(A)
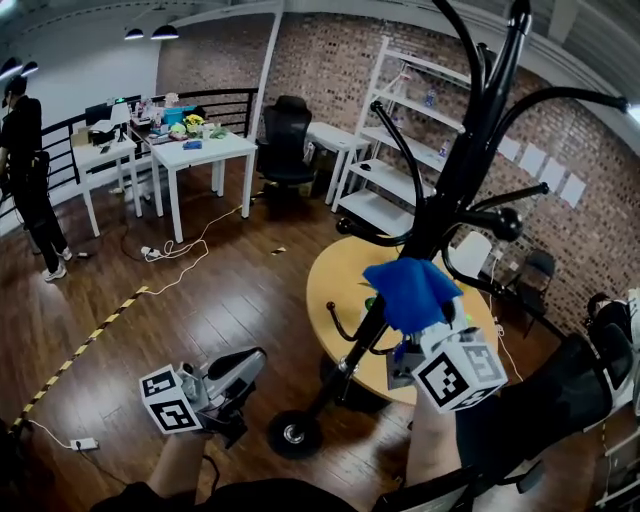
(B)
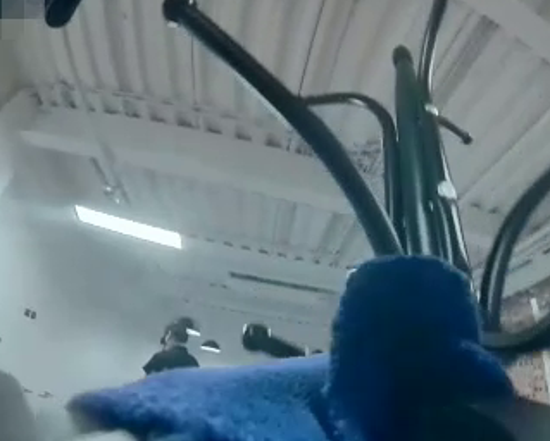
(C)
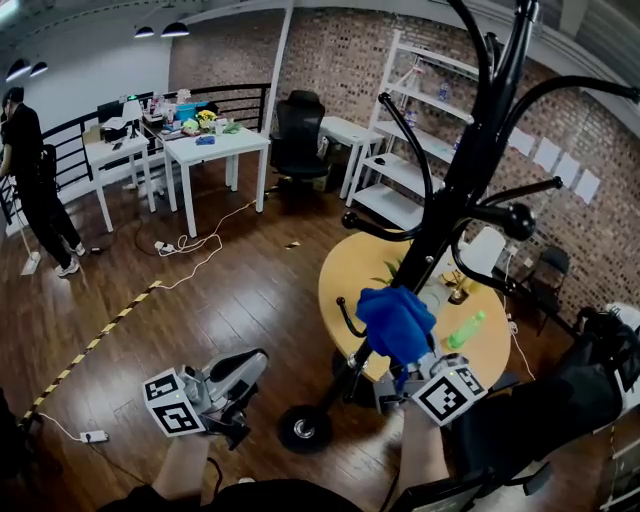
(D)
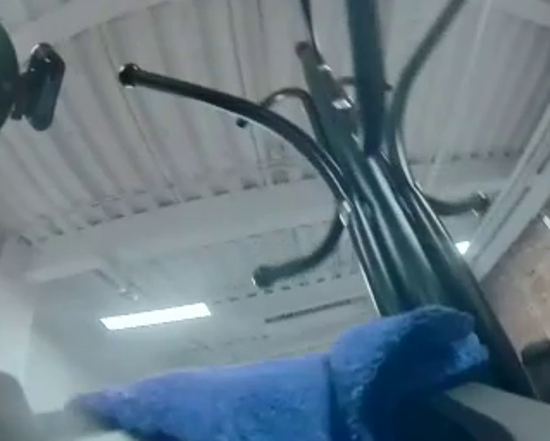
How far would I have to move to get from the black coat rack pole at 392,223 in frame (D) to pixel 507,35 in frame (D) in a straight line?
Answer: approximately 2.39 m
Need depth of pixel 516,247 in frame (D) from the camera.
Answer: approximately 2.34 m
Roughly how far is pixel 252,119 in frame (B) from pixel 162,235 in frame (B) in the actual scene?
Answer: approximately 1.37 m
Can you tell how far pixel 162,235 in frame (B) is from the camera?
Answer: approximately 2.59 m
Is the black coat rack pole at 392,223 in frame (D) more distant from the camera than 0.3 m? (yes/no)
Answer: no
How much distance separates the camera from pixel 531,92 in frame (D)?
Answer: approximately 1.51 m
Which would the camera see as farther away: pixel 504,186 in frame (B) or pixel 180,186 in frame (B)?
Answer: pixel 180,186 in frame (B)
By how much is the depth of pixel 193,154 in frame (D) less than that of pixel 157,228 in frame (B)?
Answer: 0.53 m
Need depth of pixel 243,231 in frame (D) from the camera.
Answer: approximately 2.28 m
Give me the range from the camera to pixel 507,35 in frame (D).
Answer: approximately 1.20 m
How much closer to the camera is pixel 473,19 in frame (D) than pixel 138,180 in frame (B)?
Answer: 1.90 m
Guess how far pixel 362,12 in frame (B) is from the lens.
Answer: approximately 1.19 m
